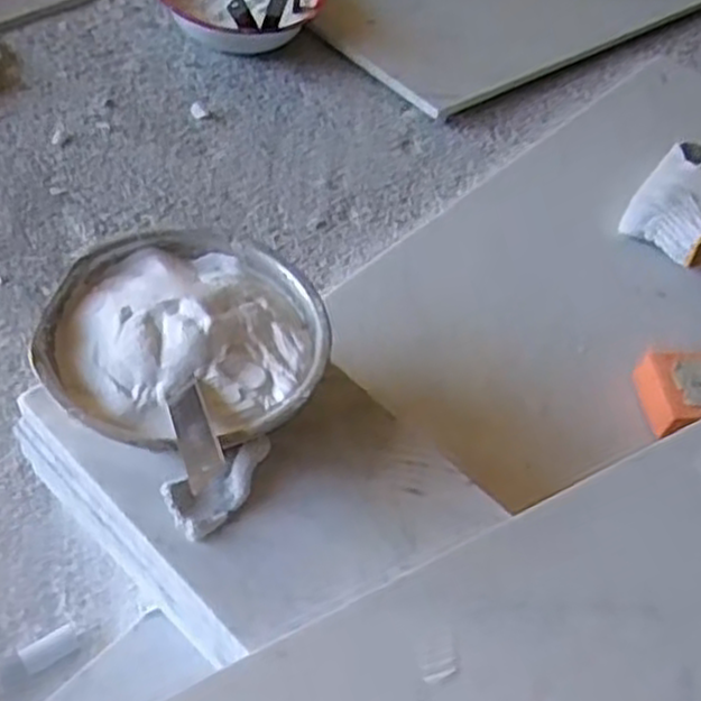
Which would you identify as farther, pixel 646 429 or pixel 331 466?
pixel 646 429

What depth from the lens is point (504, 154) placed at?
805mm

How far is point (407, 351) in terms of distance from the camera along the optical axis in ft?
2.00

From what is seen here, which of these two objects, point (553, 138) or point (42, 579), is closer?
point (42, 579)

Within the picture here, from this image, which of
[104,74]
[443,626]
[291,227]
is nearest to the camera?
[443,626]

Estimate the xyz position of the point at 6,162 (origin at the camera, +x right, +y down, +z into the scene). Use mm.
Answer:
(-282, -154, 692)

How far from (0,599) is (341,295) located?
1.030 feet

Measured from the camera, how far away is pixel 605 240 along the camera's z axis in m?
0.72

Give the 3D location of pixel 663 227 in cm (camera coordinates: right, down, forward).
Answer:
(25.7, -10.1, 71.5)

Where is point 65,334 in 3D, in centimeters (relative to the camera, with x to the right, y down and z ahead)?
(-14.6, -0.8, 43.4)

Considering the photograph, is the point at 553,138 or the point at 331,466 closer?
the point at 331,466

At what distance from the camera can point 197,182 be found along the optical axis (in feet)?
2.34

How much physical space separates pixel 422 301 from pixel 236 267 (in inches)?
7.96

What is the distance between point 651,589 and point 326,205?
41.4 cm

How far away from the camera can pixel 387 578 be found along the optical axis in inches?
16.54

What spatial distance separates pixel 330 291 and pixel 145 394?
257 millimetres

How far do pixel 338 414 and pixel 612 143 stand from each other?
501 mm

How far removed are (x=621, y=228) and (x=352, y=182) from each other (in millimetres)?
231

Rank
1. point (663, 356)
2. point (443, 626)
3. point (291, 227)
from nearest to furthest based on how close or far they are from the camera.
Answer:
point (443, 626) → point (663, 356) → point (291, 227)

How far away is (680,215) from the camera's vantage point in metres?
0.72

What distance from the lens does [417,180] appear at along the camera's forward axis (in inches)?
30.05

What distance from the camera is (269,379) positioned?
42.8 centimetres

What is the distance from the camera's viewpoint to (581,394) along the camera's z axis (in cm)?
62.5
